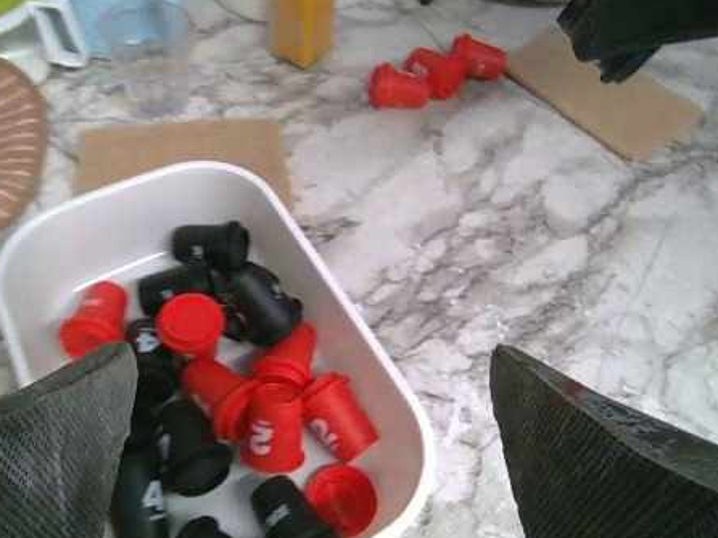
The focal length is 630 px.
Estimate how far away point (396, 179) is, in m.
0.473
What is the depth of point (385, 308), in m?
0.408
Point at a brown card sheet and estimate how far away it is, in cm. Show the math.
Pixel: (633, 116)
Edges: (524, 46), (673, 139)
Span in the image = √((673 − 524)² + (139 − 46)²) = 176 px
Physical span ≈ 15.0 cm
Distance from the camera = focal length × physical span ÷ span in the image = 630 × 15.0 ÷ 176 = 53.7 cm
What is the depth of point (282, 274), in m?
0.389
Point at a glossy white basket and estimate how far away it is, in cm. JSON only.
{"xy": [108, 234], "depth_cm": 38.5}
